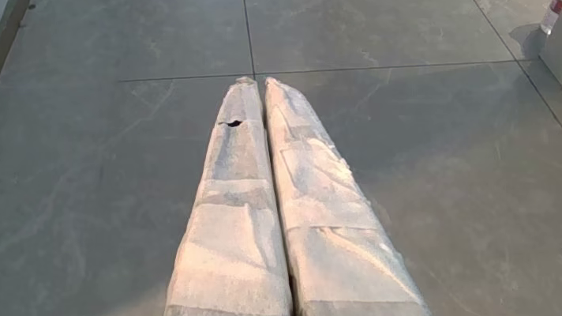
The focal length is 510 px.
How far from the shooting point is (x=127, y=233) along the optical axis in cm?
88.0

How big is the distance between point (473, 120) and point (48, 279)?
868 mm

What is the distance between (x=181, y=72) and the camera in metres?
1.167

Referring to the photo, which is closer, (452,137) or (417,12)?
(452,137)

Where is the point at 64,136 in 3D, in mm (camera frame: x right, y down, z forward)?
(-446, -44, 1016)

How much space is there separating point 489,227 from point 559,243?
0.350 feet

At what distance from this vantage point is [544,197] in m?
0.990

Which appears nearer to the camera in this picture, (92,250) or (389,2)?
(92,250)

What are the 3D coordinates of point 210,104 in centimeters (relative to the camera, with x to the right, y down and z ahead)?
(-15.4, -11.5, 109.7)

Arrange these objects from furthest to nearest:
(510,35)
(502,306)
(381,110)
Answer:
1. (510,35)
2. (381,110)
3. (502,306)

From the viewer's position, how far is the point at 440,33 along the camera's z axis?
130.5 centimetres

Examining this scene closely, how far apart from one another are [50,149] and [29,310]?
340 mm

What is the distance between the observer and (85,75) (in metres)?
1.142

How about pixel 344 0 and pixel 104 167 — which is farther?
pixel 344 0

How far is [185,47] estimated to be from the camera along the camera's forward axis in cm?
122.6

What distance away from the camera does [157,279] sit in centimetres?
82.5

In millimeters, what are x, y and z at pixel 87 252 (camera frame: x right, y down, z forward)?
(-328, 160, 851)

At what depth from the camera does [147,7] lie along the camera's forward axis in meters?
1.333

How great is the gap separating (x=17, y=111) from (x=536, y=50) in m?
1.194

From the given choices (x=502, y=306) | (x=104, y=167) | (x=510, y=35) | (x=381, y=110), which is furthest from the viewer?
(x=510, y=35)

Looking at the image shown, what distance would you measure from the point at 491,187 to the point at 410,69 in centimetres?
34.4

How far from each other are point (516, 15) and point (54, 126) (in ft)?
3.815

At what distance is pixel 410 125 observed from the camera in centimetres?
109.1
